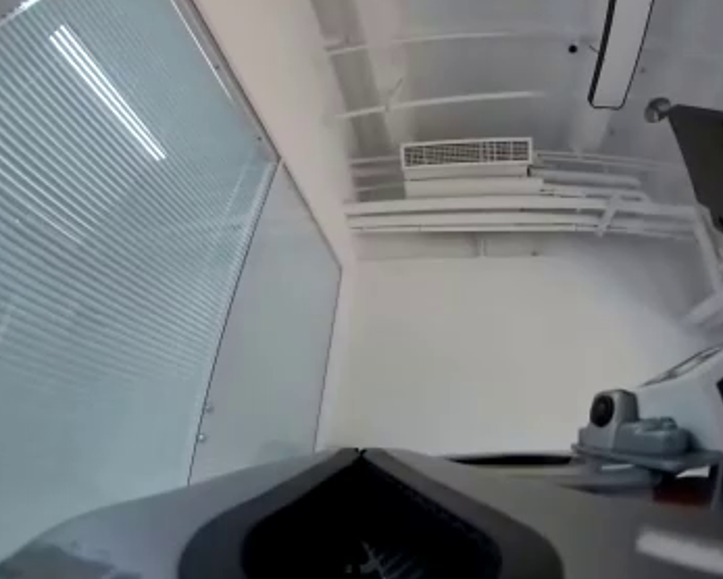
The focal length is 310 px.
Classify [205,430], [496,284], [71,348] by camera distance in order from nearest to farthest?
[71,348] → [205,430] → [496,284]

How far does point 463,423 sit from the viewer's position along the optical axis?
2.008m

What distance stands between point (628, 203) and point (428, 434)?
2.283m

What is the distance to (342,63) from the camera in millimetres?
1887

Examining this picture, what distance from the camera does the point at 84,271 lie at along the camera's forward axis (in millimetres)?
599

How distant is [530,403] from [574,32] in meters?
2.464

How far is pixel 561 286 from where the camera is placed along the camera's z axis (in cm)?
231.7

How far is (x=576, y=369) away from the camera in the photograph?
2.030m

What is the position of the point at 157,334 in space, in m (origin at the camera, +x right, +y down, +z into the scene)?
(-0.603, 0.135, 0.826)

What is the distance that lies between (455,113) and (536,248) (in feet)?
4.292

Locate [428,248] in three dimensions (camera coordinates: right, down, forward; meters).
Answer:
(0.572, -0.347, 2.648)

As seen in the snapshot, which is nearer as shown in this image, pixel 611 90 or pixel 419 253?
pixel 611 90

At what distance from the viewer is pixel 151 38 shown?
0.666 meters

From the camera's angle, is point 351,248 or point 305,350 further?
point 351,248

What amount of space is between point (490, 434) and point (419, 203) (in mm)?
1680

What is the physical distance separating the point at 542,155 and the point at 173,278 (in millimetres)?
2593

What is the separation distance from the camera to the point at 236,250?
1.195 metres

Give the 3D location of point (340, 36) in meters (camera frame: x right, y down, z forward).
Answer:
(-0.126, -1.651, 1.713)

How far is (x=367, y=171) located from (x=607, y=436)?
98.86 inches

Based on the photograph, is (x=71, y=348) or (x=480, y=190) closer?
(x=71, y=348)

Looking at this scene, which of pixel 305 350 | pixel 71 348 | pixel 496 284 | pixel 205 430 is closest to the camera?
pixel 71 348

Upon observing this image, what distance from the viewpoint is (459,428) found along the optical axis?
2002mm

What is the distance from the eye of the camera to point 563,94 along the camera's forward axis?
1.816 meters
